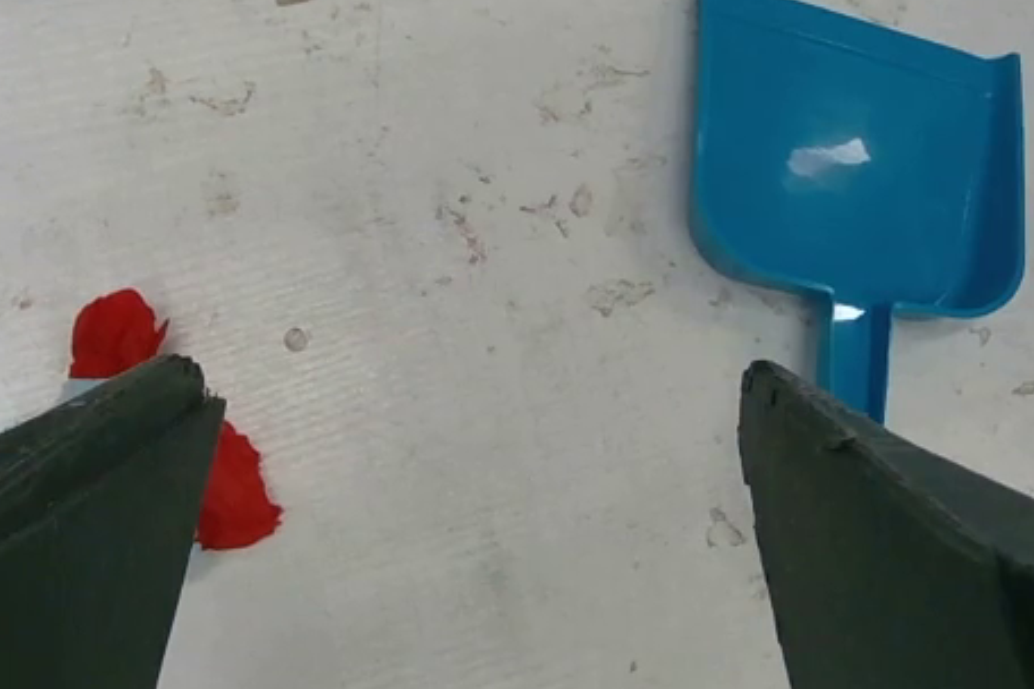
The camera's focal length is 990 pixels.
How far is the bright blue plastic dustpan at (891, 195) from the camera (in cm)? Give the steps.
Actual span ≈ 11.6 cm
Edge pixels: (691, 187), (1026, 201)
Span in pixels = √((1026 − 691)² + (201 − 187)²) = 335 px
Depth = focal length × actual span ÷ span in pixels = 990 × 11.6 ÷ 335 = 34.3 cm
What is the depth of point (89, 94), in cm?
29.5
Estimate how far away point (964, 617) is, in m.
0.074
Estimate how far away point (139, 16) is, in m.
0.303
